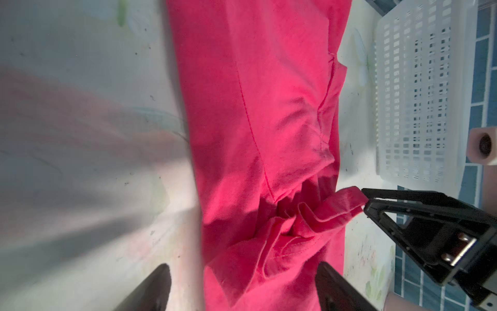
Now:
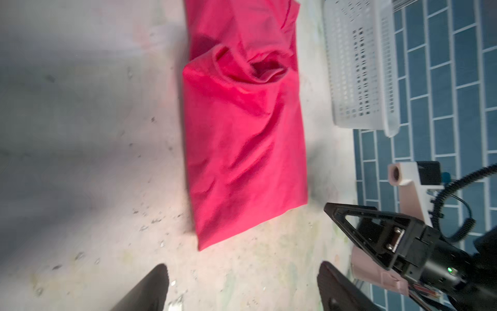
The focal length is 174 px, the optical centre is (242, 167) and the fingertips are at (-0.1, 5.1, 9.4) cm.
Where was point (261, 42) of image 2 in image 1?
[294, 171]
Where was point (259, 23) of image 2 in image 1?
[291, 139]
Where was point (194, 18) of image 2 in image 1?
[206, 187]
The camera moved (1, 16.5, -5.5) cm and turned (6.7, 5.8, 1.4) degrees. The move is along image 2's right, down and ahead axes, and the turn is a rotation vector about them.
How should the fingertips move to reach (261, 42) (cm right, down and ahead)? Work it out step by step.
In image 1: (294, 171)
Lens distortion: small
With the camera's turn undone = (294, 171) rotated by (-6.7, -5.8, -1.4) degrees = (276, 190)
Shift in y = 190 - 42 = 148 px
Pixels from centre = 190 - 167 = 23 px
Depth = (focal length · move down - pixels from centre · move ahead) / shift = (174 · 16.5 - 23 · (-5.5)) / 148 = (2871 - (-126.5)) / 148 = 2997.5 / 148 = 20.3 cm
Right of the camera ≈ 2.2 cm
Down from the camera ≈ -13.6 cm
Offset = (right, down, depth) - fingertips = (2.2, -13.6, 20.3) - (-0.1, 5.1, 9.4) = (2.3, -18.7, 10.9) cm
Between the fingers? no
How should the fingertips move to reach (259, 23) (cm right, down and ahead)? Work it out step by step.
In image 1: (291, 139)
Lens distortion: small
With the camera's turn undone = (291, 139) rotated by (-6.7, -5.8, -1.4) degrees = (272, 159)
Shift in y = 159 - 23 = 136 px
Pixels from centre = 159 - 167 = -8 px
Depth = (focal length · move down - pixels from centre · move ahead) / shift = (174 · 16.5 - (-8) · (-5.5)) / 136 = (2871 - 44) / 136 = 2827 / 136 = 20.8 cm
Right of the camera ≈ 2.0 cm
Down from the camera ≈ -16.2 cm
Offset = (right, down, depth) - fingertips = (2.0, -16.2, 20.8) - (-0.1, 5.1, 9.4) = (2.1, -21.3, 11.4) cm
Between the fingers? no
